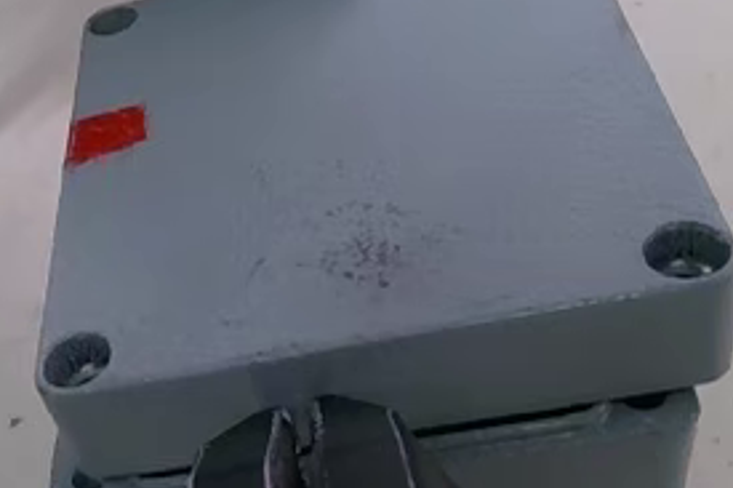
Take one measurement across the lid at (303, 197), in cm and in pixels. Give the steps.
True size: about 6.6 cm
Edges: (55, 237), (684, 136)
Apparent size = sqrt((684 - 55)^2 + (237 - 136)^2) = 637 px
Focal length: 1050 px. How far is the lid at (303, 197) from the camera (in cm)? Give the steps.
Depth = focal length * true size / apparent size = 1050 * 6.6 / 637 = 10.9 cm
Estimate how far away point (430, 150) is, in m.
0.11
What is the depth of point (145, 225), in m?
0.11
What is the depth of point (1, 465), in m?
0.16
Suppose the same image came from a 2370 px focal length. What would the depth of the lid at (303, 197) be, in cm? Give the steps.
Depth = focal length * true size / apparent size = 2370 * 6.6 / 637 = 24.6 cm
